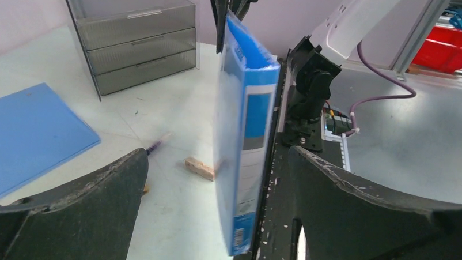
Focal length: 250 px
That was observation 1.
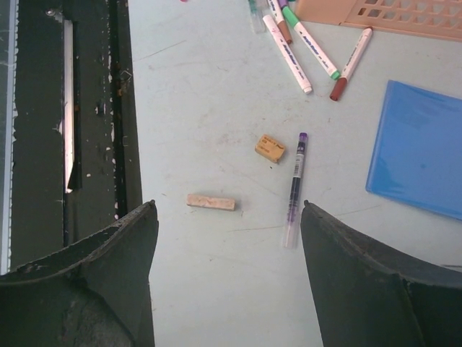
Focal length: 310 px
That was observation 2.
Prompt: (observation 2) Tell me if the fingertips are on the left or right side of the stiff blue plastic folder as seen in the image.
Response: Left.

